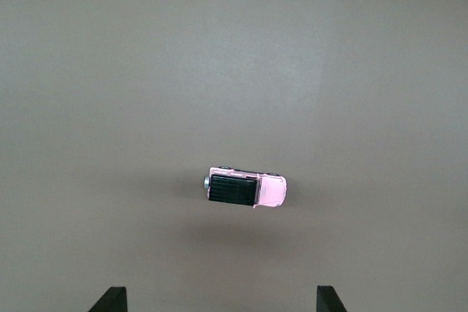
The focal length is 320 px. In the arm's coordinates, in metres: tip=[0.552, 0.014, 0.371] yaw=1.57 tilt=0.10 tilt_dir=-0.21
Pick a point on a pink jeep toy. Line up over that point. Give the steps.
Pink jeep toy: at (229, 185)
Going straight down, the gripper lands at: (241, 165)
Offset right in the image ≈ -0.016 m
Offset up in the image ≈ -0.021 m
Image right, in the arm's axes = (cos(yaw), sin(yaw)) = (cos(1.57), sin(1.57)) = (0.001, 1.000)
Image up, in the arm's axes = (-sin(yaw), cos(yaw)) = (-1.000, 0.001)
Move = offset right × image right + offset up × image up = -0.016 × (0.001, 1.000) + (-0.021) × (-1.000, 0.001) = (0.021, -0.016) m
Goal = tip + move = (0.552, 0.014) + (0.021, -0.016) = (0.573, -0.002) m
Distance to move = √(0.021² + (-0.016)²) = 0.026 m
Already lined up (within 0.02 m)? 0.026 ≥ 0.02, so no
